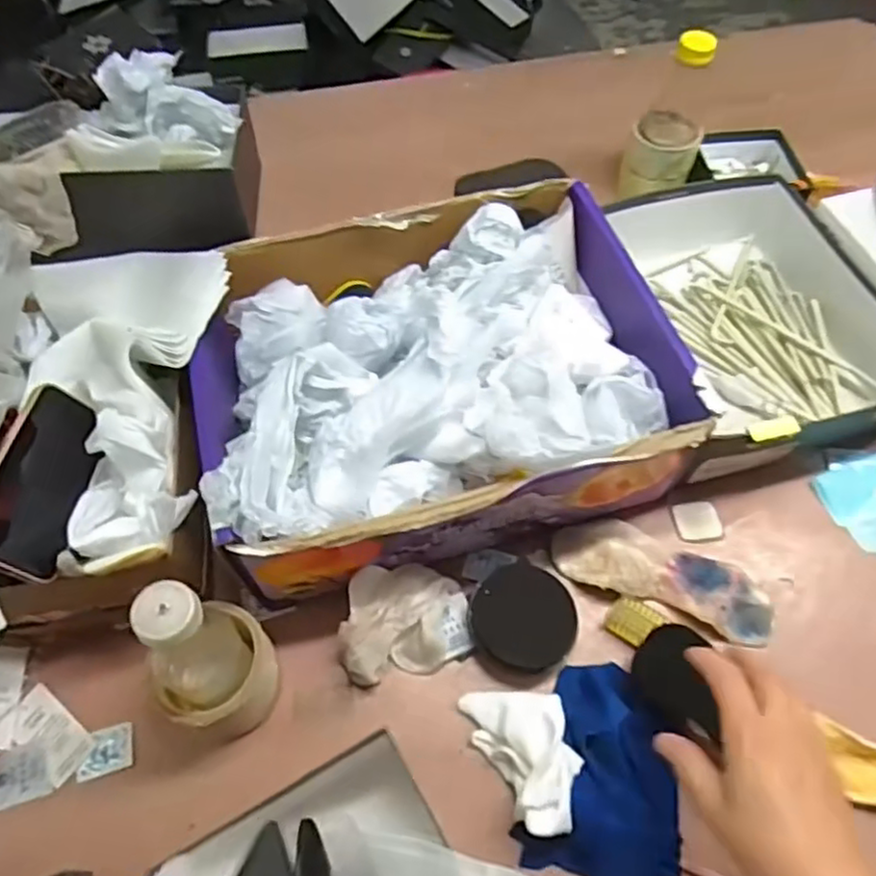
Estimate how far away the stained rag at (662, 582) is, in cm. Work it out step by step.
Endpoints: (555, 534), (773, 620)
Real size ≈ 21.1 cm
Size in the image = sqrt((773 - 555)^2 + (620 - 534)^2) = 234 px
Focal length ≈ 690 px
Depth = focal length * real size / size in the image = 690 * 21.1 / 234 = 62.2 cm
